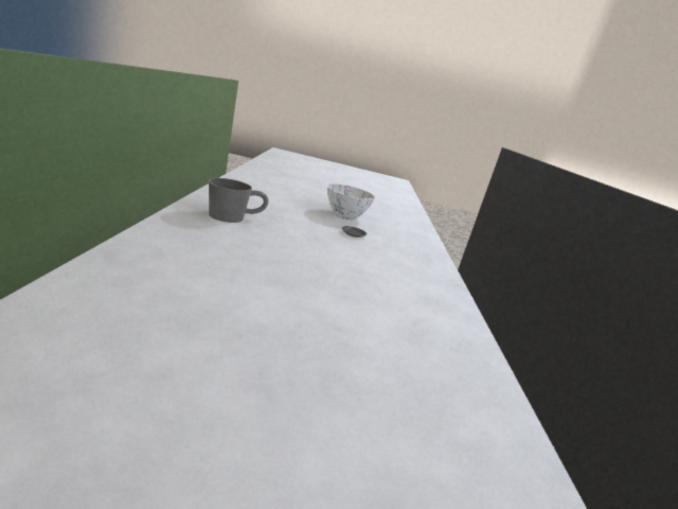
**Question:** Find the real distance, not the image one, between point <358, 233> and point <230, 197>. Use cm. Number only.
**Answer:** 27

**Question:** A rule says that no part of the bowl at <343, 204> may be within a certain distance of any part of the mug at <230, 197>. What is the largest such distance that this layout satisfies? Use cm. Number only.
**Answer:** 17

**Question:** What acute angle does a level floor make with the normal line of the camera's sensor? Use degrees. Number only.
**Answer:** 20

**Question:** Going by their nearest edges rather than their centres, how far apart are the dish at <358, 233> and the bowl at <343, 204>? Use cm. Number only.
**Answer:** 5

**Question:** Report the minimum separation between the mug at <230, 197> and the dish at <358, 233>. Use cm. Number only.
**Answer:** 15

